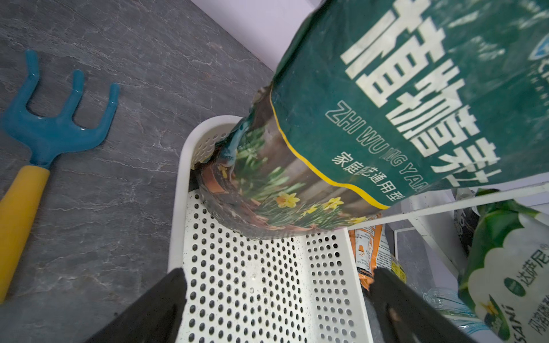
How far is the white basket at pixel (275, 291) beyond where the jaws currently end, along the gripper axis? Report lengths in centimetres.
The approach-axis offset between the TCP and the white basket at pixel (275, 291) is 11.2 centimetres.

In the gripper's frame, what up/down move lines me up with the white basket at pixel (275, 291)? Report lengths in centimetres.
The gripper's vertical error to the white basket at pixel (275, 291), expressed in its own frame, is 18.5 centimetres down.

